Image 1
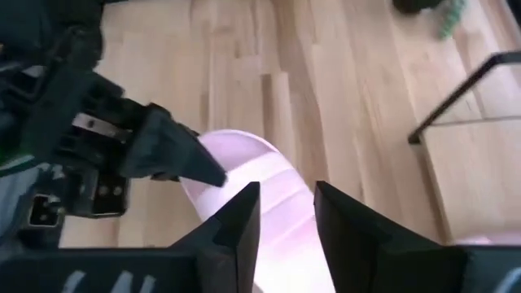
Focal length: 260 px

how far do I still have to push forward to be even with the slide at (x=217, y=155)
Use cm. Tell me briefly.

About 12.1 cm along the axis.

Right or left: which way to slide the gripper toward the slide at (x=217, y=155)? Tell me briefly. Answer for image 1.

left

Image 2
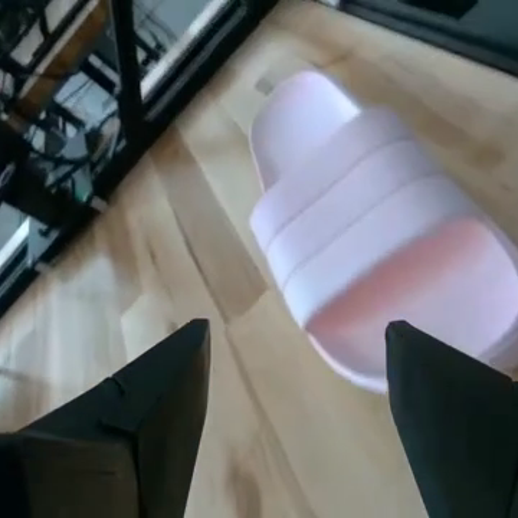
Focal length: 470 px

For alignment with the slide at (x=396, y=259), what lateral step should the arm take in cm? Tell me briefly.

It's 4.9 cm to the right.

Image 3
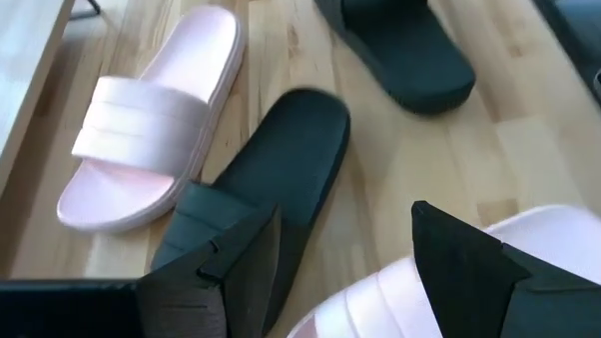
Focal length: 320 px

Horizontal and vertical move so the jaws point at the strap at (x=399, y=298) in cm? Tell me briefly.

Shift 3.7 cm to the right and 9.0 cm down.

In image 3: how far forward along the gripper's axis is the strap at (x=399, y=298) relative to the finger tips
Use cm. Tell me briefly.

Approx. 5.9 cm.

